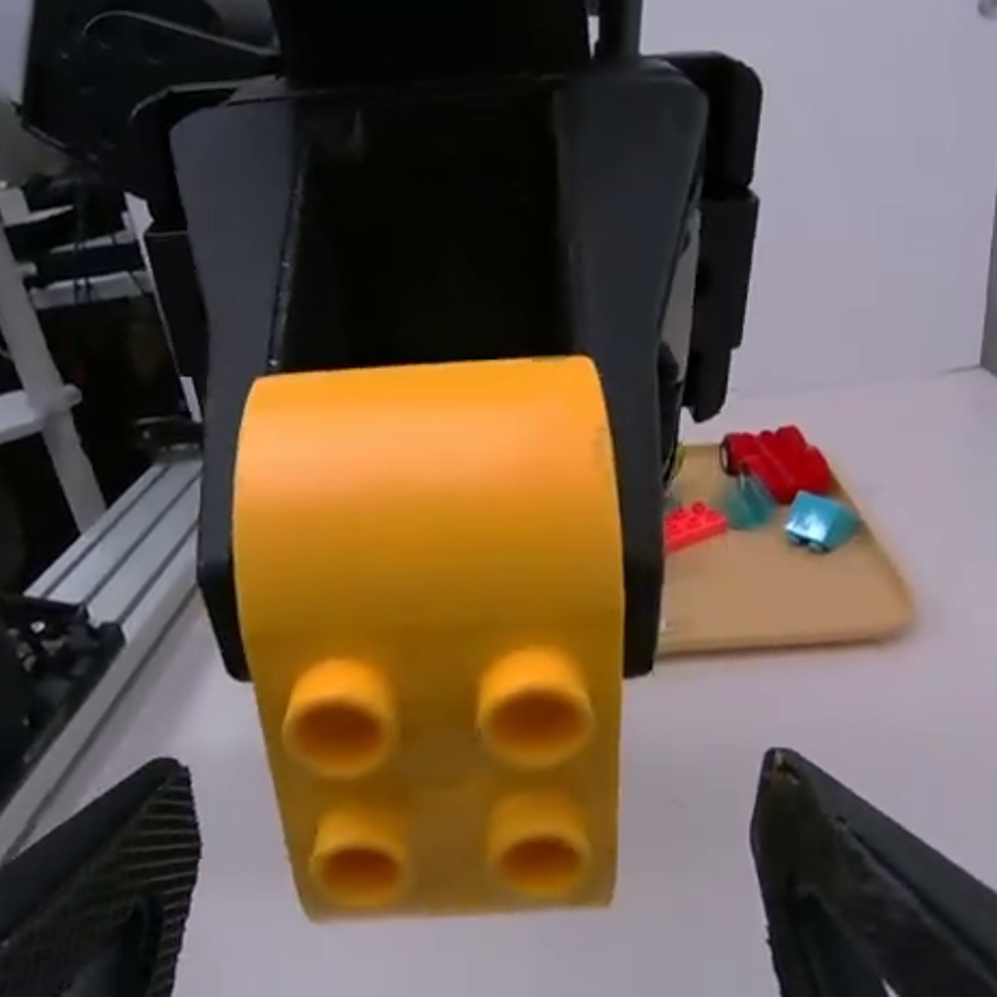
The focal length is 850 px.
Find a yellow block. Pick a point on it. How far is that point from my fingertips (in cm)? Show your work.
Where the fingertips would meet: pixel (471, 800), depth ≈ 9.5 cm
Yellow block: pixel (431, 599), depth ≈ 6.7 cm
Ahead = object depth − fingertip depth = 6.7 − 9.5 = -2.8 cm
Right of the fingertips ≈ -0.3 cm
Down from the fingertips ≈ -2.6 cm
Distance = √(ahead² + right² + down²) = √((-2.8)² + (-0.3)² + (-2.6)²) = 3.8 cm
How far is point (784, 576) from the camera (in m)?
0.537
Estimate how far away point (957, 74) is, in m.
0.692
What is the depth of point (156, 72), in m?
0.201
